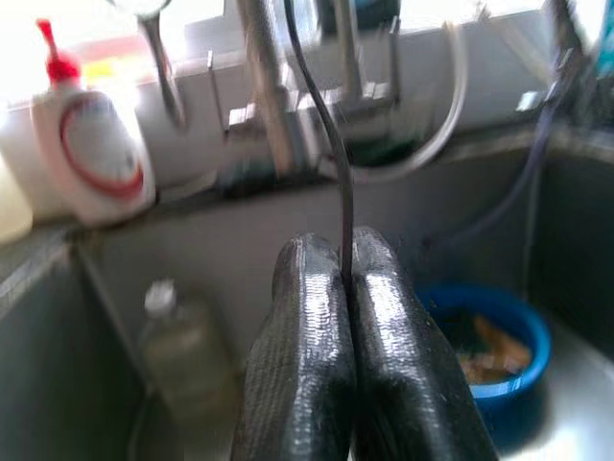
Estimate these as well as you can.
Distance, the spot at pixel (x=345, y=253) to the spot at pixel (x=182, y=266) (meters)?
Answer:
0.359
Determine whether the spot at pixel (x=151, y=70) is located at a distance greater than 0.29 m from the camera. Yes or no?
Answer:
yes
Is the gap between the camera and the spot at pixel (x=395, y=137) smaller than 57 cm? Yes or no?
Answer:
yes
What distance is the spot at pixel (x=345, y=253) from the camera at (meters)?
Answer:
0.084
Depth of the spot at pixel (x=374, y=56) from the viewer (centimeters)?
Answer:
38.2
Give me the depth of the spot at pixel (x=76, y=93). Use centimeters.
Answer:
34.9
